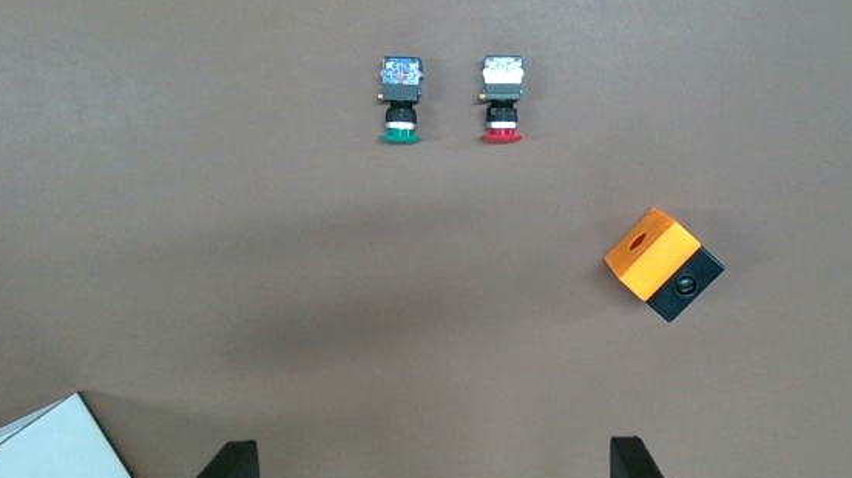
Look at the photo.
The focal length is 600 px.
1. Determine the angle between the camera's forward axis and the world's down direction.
15°
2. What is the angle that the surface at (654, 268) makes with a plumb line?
87°
